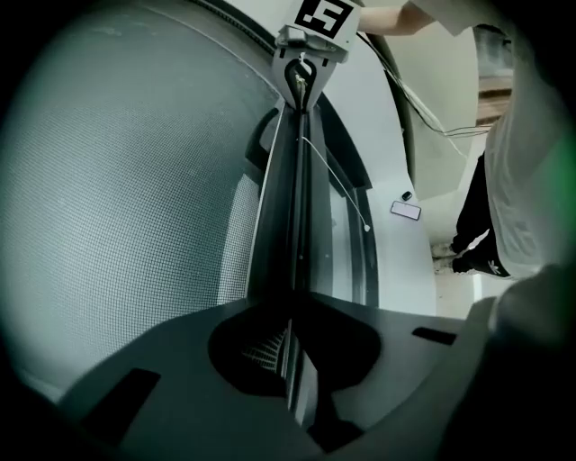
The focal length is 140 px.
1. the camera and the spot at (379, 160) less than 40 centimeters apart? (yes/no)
no
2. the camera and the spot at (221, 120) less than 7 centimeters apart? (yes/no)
no
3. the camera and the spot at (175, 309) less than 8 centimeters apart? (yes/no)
no
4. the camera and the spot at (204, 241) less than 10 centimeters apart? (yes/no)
no
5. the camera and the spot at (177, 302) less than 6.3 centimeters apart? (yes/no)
no
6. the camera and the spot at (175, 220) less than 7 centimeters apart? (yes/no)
no
